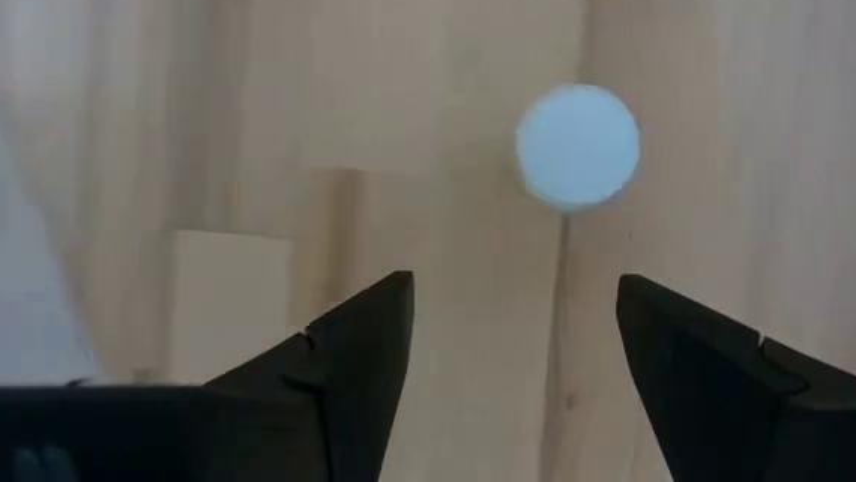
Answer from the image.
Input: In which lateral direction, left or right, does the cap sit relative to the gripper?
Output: Right
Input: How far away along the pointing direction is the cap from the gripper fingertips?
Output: 1.2 cm
